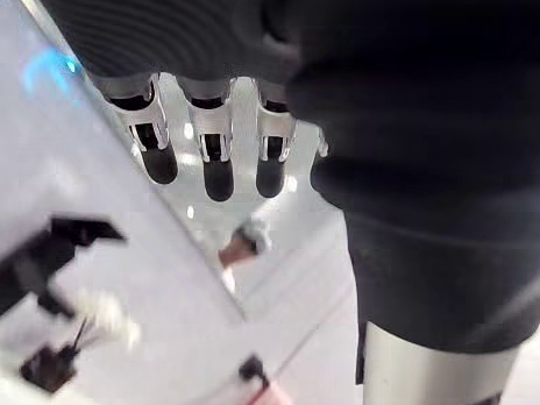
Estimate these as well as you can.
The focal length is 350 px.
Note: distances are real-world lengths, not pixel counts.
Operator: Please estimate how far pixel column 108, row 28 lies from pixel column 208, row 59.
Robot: 0.019 meters
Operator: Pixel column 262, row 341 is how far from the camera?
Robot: 0.673 meters
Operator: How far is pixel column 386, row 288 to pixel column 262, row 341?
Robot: 0.654 meters
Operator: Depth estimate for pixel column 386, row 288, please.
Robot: 0.073 meters
